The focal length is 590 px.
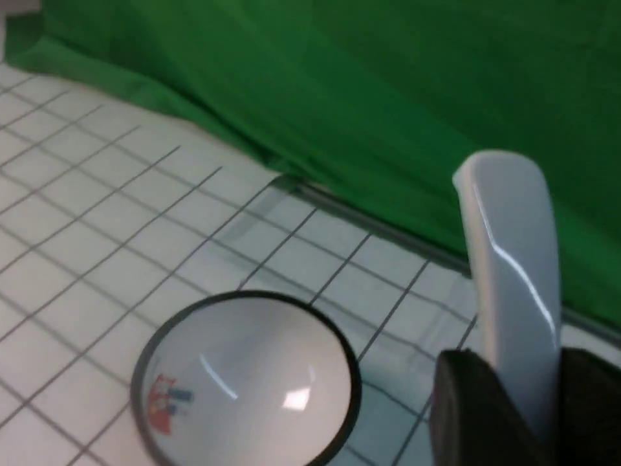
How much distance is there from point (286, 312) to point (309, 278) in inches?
3.31

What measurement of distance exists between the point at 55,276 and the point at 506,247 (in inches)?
14.05

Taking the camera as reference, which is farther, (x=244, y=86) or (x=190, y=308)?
(x=244, y=86)

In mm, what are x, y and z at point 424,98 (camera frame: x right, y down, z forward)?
(76, -91, 400)

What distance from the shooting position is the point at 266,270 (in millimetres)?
411

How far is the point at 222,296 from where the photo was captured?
1.074 feet

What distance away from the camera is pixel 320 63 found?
0.428 m

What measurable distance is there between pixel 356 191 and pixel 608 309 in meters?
0.192

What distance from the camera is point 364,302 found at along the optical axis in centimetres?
39.6

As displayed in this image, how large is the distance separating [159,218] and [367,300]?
0.560 ft

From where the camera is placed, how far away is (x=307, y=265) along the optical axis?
416mm

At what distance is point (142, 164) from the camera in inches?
19.33

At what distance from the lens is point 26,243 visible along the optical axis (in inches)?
16.53

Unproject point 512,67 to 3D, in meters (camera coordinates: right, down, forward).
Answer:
(0.121, -0.099, 0.357)

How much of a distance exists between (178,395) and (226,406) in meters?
0.027

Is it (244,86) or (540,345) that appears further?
(244,86)

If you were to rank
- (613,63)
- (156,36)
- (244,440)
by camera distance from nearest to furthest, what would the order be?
(244,440)
(613,63)
(156,36)

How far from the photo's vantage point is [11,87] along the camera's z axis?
1.847 ft

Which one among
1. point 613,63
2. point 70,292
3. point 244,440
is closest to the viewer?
point 244,440

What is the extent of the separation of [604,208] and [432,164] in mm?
111

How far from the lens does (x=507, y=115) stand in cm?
37.3

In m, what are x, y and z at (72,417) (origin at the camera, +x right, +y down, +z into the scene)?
(-0.133, 0.103, 0.324)

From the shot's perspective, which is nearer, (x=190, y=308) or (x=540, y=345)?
(x=540, y=345)
